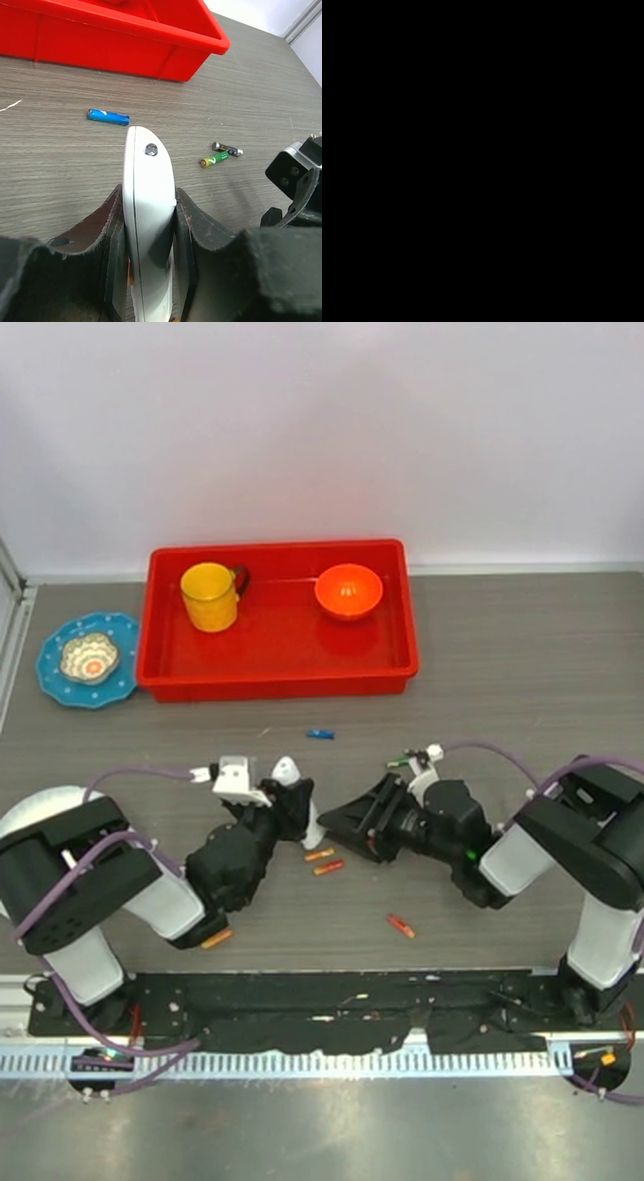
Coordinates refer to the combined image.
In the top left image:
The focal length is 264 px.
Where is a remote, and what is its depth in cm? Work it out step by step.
Location: (147, 157)
Edge pixels: (124, 224), (172, 224)
Size in pixels = 172 - 124 = 48 px
True size ~ 1.9 cm
Distance = focal length * true size / size in pixels = 264 * 1.9 / 48 = 10.4 cm
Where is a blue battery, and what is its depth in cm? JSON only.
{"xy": [108, 116], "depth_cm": 26.5}
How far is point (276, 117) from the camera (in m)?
0.448
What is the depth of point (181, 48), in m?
0.300
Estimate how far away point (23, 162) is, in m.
0.209
